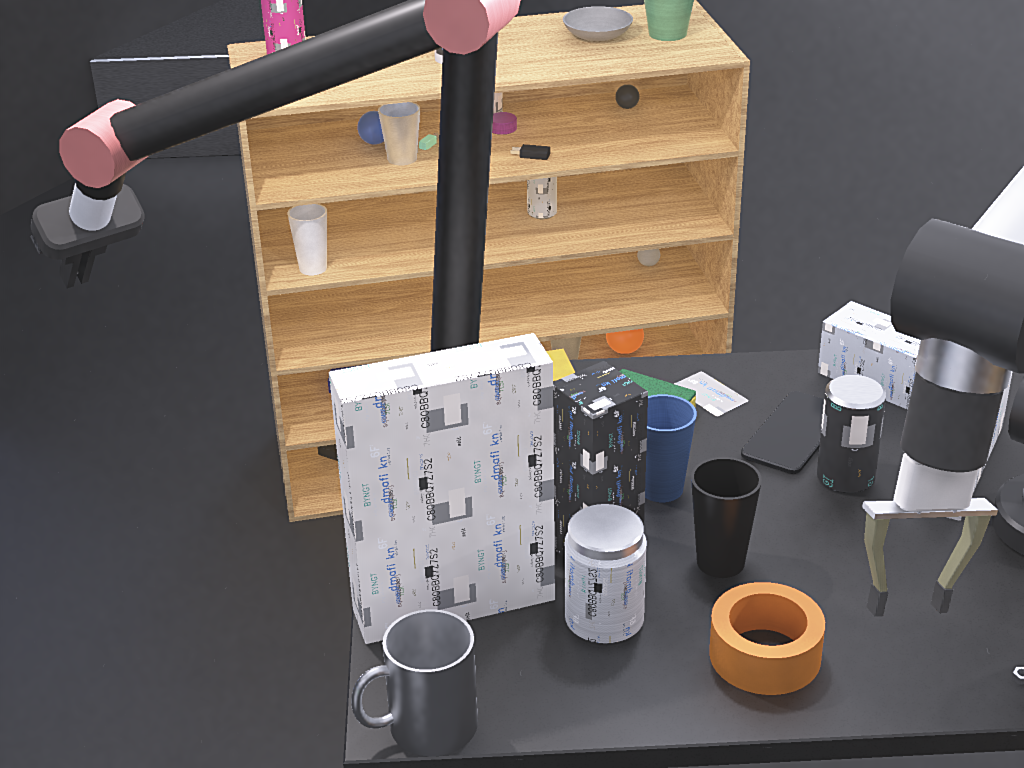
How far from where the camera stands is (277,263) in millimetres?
2692

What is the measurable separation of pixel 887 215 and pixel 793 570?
90.87 inches

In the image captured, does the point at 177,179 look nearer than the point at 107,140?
No

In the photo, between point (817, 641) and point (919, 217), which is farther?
point (919, 217)

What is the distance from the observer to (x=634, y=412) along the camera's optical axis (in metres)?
1.589

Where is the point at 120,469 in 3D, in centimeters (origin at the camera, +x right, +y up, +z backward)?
(-74.8, -16.3, -302.6)

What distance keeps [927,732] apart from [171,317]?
7.744ft

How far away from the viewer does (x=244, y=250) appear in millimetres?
3747

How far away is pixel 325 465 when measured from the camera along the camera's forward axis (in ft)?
9.863

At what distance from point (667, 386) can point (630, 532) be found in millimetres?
420

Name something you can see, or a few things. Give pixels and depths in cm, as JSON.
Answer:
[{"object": "cup", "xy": [668, 446], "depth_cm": 173.1}]

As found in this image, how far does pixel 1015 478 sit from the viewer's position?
5.739ft

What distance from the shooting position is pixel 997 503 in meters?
1.717

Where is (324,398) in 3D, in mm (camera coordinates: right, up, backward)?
(-345, -27, -2913)

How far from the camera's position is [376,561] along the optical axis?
5.076 ft

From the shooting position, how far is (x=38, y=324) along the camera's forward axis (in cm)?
348.3

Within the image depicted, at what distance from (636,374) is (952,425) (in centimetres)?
70.8

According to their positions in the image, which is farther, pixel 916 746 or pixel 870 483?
pixel 870 483
